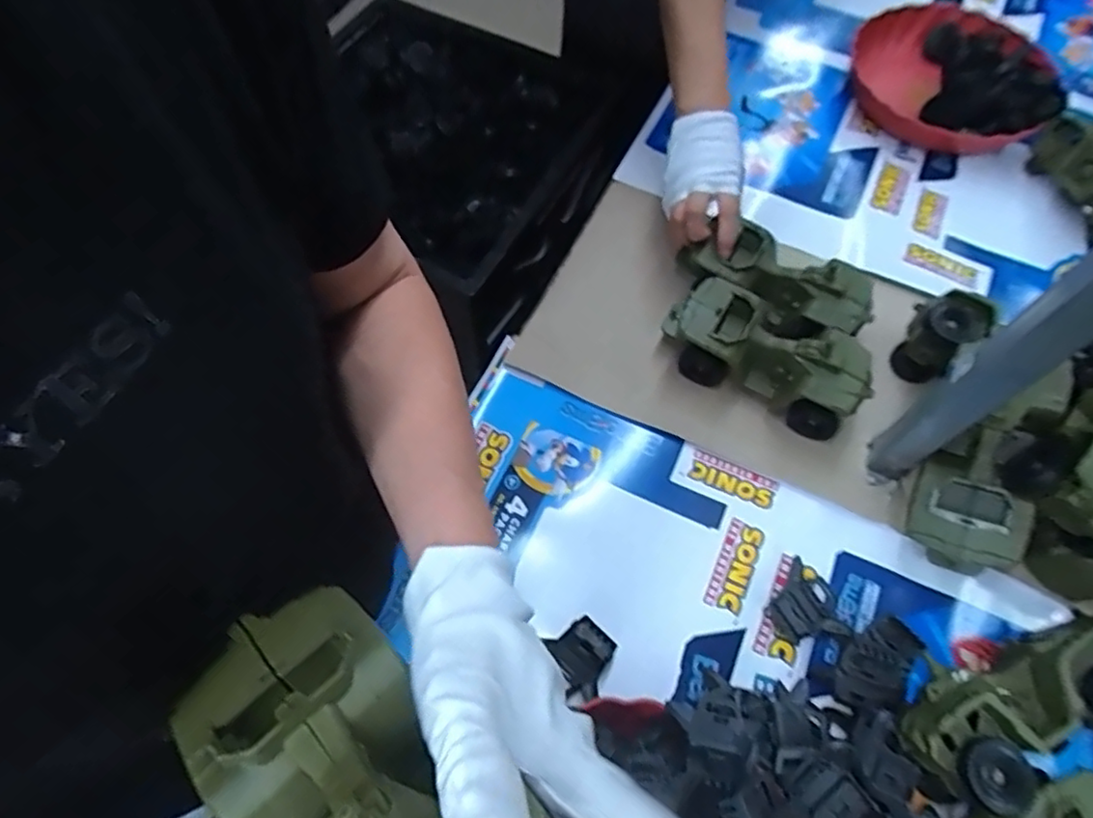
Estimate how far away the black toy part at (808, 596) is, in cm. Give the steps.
Opposite edges: (795, 556), (836, 635)
True size ≈ 7.4 cm
Size in the image = √((836 - 795)² + (635 - 556)²) = 89 px
Focal length ≈ 640 px
Depth = focal length · true size / size in the image = 640 · 7.4 / 89 = 53.2 cm
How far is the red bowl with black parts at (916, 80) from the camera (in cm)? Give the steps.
Opposite edges: (851, 76), (1056, 76)
True size ≈ 25.6 cm
Size in the image = 1056 - 851 = 205 px
Depth = focal length · true size / size in the image = 640 · 25.6 / 205 = 79.9 cm
